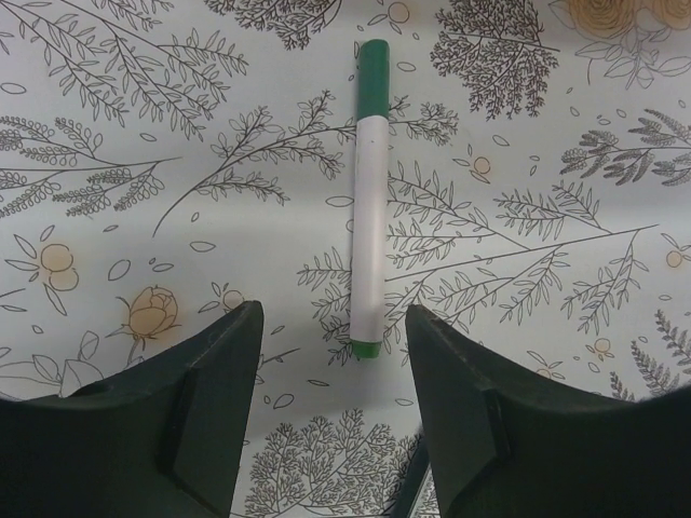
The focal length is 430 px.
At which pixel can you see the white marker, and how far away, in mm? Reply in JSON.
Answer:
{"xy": [367, 206], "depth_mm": 166}

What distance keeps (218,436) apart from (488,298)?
4.97 inches

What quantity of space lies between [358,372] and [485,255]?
0.240ft

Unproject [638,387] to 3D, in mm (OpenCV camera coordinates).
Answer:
(141, 58, 195)

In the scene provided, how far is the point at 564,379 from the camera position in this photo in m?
0.19

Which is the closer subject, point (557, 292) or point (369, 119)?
point (369, 119)

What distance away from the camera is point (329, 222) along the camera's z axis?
168 mm

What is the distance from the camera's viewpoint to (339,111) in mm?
169

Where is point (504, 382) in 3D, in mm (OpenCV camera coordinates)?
(32, 23, 80)

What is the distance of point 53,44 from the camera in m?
0.15

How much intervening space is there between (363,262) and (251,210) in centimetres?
4.8

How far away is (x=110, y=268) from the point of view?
0.15 metres

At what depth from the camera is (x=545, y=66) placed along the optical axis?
0.19 metres

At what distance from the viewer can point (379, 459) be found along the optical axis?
0.17 meters

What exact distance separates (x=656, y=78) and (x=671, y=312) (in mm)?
111

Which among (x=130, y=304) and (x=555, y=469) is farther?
(x=130, y=304)

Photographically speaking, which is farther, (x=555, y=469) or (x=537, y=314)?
(x=537, y=314)

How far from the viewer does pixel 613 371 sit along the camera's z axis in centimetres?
19.2
